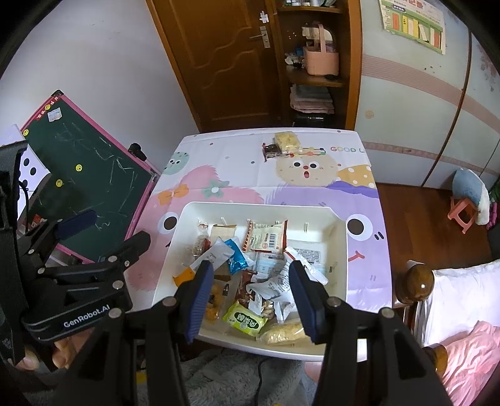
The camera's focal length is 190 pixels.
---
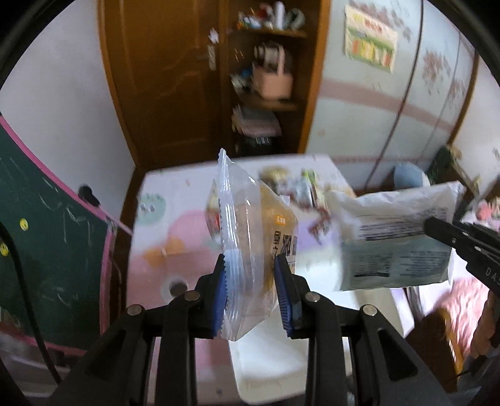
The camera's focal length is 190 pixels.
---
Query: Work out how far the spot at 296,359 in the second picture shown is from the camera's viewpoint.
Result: around 0.284m
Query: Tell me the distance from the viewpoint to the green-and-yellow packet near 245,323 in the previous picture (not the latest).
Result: around 0.282m
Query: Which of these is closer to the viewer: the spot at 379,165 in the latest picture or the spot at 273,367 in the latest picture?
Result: the spot at 273,367 in the latest picture
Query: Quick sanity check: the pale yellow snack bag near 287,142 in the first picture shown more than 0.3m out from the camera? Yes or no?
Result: yes
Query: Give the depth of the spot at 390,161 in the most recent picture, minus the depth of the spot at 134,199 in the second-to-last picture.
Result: 0.599m
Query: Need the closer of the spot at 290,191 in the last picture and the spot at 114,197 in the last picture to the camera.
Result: the spot at 290,191 in the last picture
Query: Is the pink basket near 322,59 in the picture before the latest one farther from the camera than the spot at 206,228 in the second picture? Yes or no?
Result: yes
